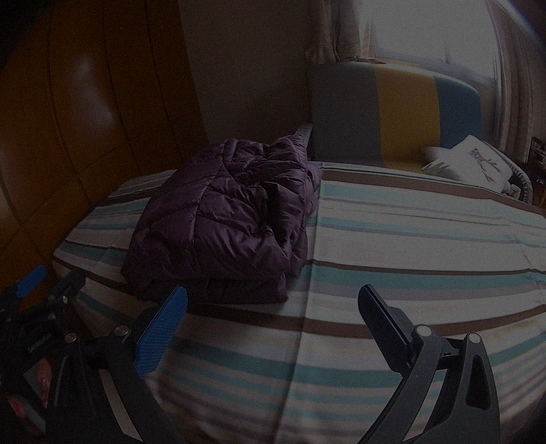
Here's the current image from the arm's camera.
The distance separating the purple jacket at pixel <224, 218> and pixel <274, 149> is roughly 6.1 inches.
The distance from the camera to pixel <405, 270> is 8.6 inches.
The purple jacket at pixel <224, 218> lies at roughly 8.4 inches from the camera.
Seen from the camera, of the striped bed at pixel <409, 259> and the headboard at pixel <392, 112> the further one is the headboard.
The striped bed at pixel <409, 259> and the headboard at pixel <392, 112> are 37.1 inches apart.
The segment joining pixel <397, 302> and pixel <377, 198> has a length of 8.2 inches.
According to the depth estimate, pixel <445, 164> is 21.2 inches from the camera.
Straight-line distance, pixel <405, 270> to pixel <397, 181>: 9.6 inches.
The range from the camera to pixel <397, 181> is 14.9 inches.
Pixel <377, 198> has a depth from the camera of 13.4 inches.
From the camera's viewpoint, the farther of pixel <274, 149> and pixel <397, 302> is pixel <274, 149>.
